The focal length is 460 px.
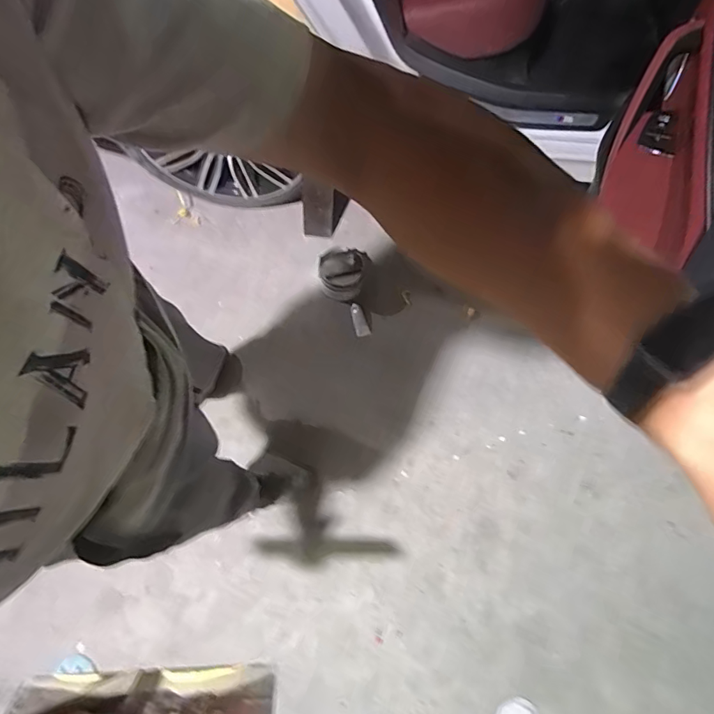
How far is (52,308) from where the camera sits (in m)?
0.24

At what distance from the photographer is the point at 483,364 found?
144.6 centimetres

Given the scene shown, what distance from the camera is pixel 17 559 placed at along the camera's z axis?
10.61 inches

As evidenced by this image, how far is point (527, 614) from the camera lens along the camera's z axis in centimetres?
123.9

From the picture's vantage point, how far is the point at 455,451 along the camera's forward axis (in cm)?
139.1

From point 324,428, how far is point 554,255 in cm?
123.2

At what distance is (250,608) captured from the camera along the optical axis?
1246 mm

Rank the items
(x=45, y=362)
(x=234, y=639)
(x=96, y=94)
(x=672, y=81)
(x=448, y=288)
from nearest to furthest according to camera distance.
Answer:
(x=96, y=94), (x=45, y=362), (x=672, y=81), (x=234, y=639), (x=448, y=288)

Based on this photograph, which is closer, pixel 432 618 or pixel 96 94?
pixel 96 94

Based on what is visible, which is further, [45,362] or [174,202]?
[174,202]

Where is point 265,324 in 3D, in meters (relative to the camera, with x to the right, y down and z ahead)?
(-0.293, -0.103, 1.465)

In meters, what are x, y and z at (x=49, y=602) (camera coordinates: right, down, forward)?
(-0.842, 0.672, 1.255)

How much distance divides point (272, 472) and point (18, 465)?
1.13m

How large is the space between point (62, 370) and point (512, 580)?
1321mm

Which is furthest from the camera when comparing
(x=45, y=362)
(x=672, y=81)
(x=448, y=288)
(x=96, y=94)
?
(x=448, y=288)

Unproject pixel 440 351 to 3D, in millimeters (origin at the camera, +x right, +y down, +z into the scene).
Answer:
(266, -17, 1452)

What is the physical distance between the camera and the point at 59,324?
25.2cm

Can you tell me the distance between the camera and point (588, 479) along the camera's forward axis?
4.492ft

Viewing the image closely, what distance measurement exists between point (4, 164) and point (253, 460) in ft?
4.05

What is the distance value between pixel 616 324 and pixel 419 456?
123.1cm

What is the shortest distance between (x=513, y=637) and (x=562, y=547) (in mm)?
274

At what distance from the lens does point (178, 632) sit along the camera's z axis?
48.60 inches

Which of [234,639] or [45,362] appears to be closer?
[45,362]
